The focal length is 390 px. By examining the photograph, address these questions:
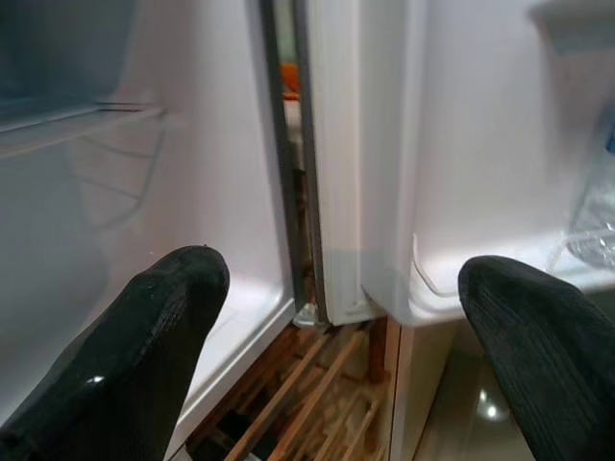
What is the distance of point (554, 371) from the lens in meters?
0.066

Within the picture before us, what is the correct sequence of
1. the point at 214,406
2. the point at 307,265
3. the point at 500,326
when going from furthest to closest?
1. the point at 307,265
2. the point at 214,406
3. the point at 500,326

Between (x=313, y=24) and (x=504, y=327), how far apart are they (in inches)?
9.31

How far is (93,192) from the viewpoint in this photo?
15.59 inches

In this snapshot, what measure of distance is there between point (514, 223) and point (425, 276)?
9.6cm

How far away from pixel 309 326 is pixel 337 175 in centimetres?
17.6

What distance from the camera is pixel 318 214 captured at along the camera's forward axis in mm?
329

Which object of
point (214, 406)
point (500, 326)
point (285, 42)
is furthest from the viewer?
point (214, 406)

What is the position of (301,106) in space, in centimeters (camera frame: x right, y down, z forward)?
(-0.7, -9.2, 29.0)

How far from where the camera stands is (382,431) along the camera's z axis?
0.651m

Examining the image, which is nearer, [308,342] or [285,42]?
[285,42]

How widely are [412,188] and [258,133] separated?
128 millimetres

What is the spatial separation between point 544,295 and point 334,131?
0.230 metres

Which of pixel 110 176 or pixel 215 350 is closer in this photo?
pixel 215 350

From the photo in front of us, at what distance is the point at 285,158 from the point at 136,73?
15.6 centimetres

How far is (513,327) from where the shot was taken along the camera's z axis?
0.078m

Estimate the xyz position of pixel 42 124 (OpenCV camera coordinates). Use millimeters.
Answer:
(-243, -97, 354)

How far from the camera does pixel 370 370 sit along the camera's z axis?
572 millimetres

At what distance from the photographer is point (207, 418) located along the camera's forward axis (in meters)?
0.326

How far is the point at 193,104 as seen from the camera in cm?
33.2

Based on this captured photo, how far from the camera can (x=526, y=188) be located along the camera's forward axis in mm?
337

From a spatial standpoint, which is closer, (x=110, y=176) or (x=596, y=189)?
(x=596, y=189)

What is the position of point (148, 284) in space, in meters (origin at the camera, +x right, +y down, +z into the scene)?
(-0.030, 0.010, 0.073)
